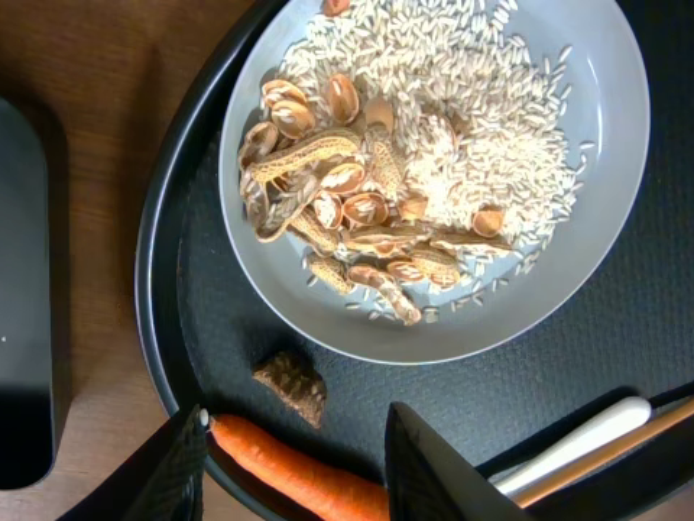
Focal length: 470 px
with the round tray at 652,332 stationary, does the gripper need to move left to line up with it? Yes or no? no
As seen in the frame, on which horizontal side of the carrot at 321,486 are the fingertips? left
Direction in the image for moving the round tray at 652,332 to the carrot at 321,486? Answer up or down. down
